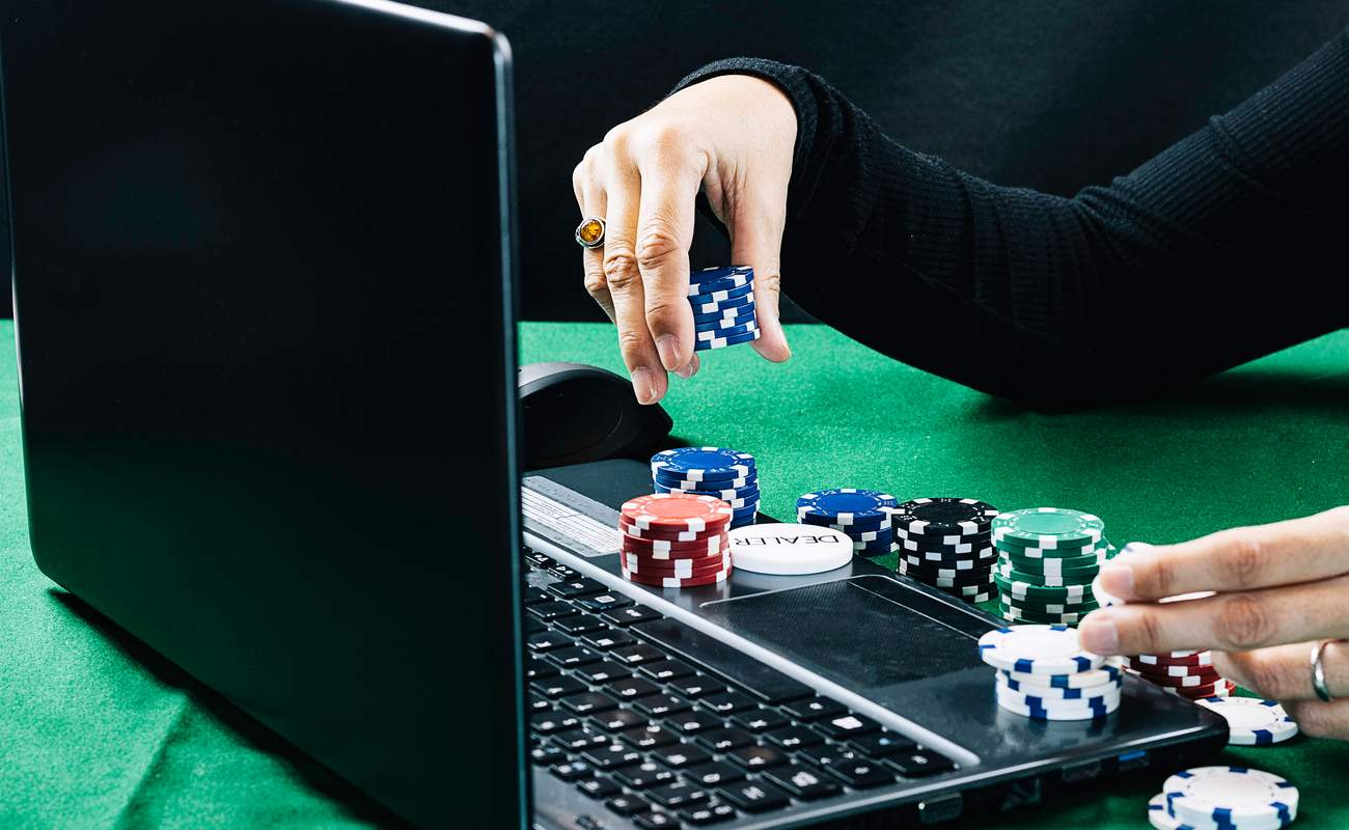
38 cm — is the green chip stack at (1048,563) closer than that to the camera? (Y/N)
N
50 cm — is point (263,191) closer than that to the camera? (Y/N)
N
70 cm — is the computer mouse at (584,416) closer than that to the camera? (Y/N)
N
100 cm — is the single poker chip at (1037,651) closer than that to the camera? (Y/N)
Y
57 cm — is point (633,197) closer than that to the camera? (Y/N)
N
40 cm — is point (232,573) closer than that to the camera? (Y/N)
N
